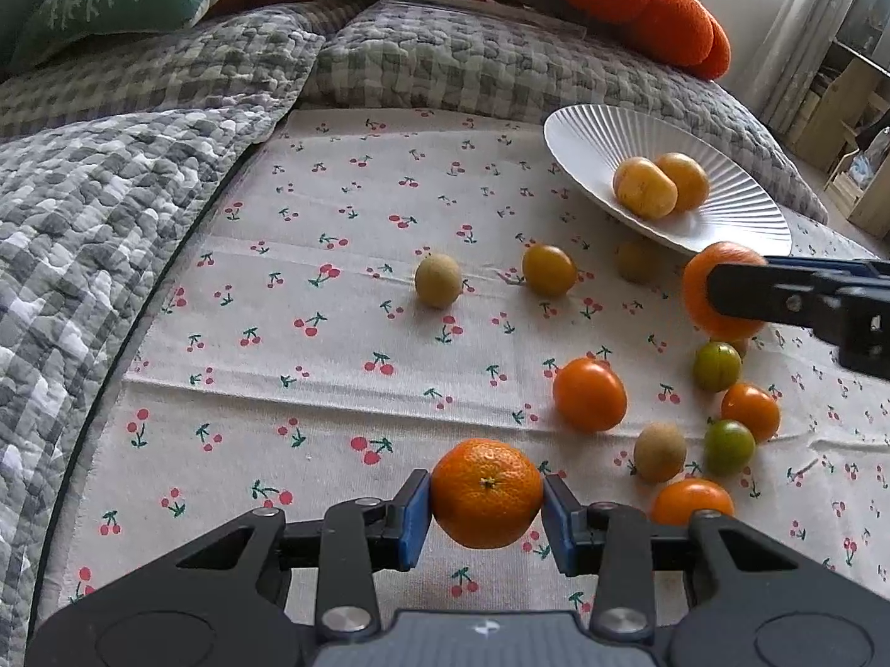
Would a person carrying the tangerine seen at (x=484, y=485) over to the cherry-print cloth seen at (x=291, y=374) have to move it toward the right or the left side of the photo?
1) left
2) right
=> 1
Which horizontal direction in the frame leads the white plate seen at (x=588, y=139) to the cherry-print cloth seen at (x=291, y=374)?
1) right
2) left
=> 2
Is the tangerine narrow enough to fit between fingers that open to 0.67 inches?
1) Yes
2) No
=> 2
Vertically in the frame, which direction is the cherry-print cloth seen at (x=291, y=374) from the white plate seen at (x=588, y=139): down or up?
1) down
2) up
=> 1
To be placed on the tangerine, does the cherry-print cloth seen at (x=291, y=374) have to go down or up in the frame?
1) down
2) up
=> 1
